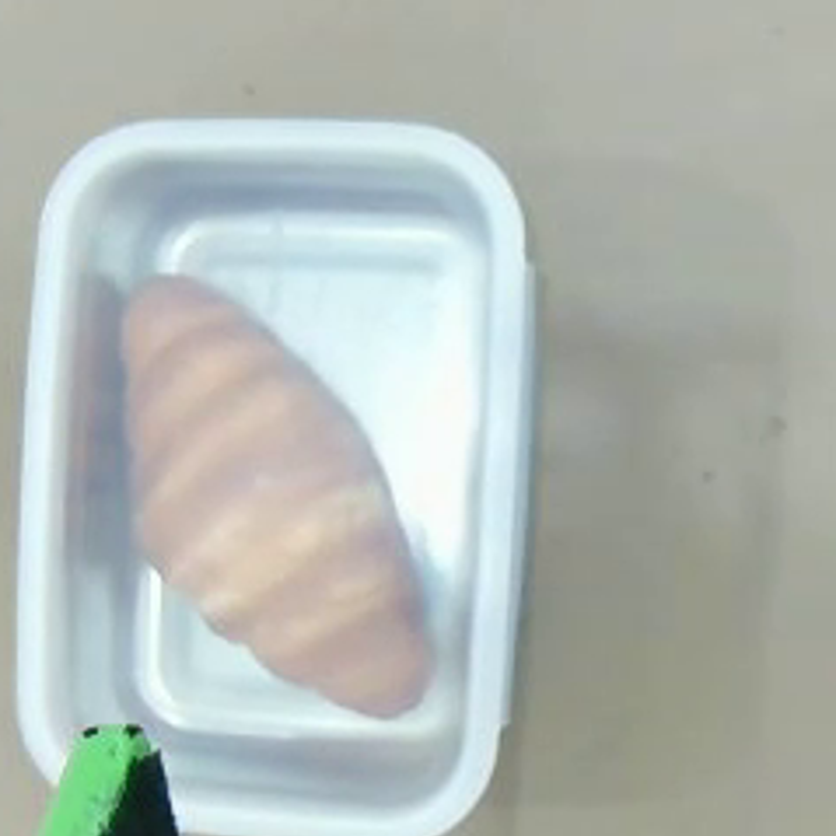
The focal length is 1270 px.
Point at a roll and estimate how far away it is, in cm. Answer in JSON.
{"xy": [271, 494], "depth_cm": 34.7}
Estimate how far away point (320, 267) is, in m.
0.385
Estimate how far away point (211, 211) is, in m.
0.387
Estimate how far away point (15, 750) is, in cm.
39.5
